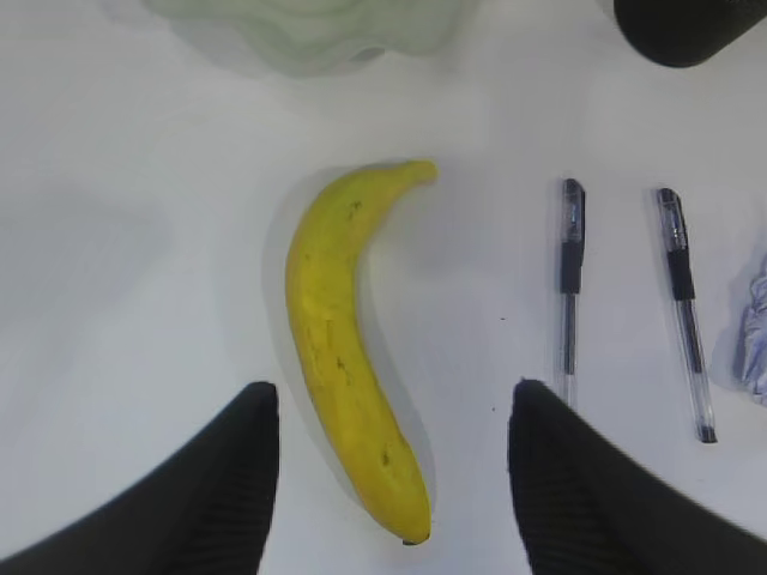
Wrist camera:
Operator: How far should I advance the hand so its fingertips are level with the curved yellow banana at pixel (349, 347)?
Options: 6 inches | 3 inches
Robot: 6 inches
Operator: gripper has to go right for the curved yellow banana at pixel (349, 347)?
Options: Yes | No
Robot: No
